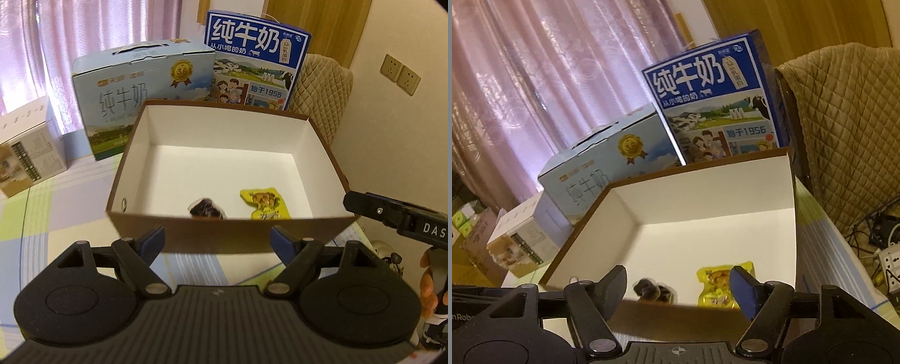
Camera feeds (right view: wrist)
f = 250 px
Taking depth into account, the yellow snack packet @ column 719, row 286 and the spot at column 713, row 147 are 286 millimeters apart.
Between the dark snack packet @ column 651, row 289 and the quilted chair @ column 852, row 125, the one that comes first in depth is the dark snack packet.
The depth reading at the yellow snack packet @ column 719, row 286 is 320 millimeters.
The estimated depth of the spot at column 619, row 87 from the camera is 1345 millimeters.
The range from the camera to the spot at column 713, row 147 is 515 millimeters.
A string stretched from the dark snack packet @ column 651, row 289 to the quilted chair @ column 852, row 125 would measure 558 millimeters.
